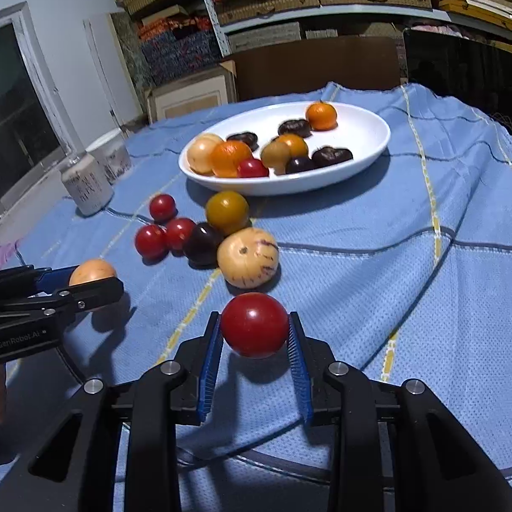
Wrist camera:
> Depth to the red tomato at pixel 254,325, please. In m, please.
About 0.102 m.
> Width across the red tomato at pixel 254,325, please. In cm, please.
About 3.0 cm.
